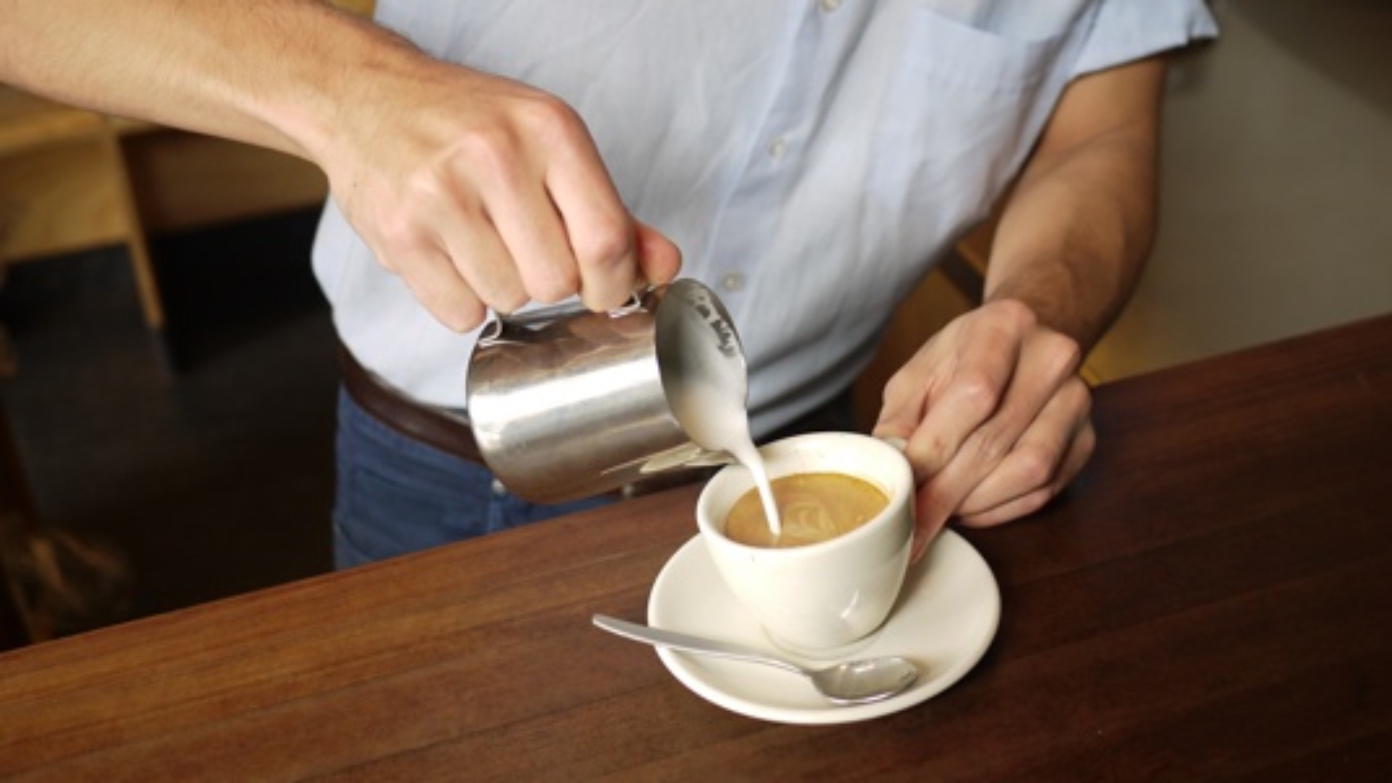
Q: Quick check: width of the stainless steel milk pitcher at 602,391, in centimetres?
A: Around 7.7 centimetres, I'd say.
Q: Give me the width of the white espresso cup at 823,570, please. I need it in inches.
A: Probably around 3.6 inches.
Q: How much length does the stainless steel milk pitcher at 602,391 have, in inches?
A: Roughly 4.5 inches.
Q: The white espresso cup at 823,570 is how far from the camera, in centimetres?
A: 101.2 centimetres, roughly.
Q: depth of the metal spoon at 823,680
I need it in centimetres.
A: Depth: 101.8 centimetres.
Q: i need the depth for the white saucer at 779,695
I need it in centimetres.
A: 101.9 centimetres or so.
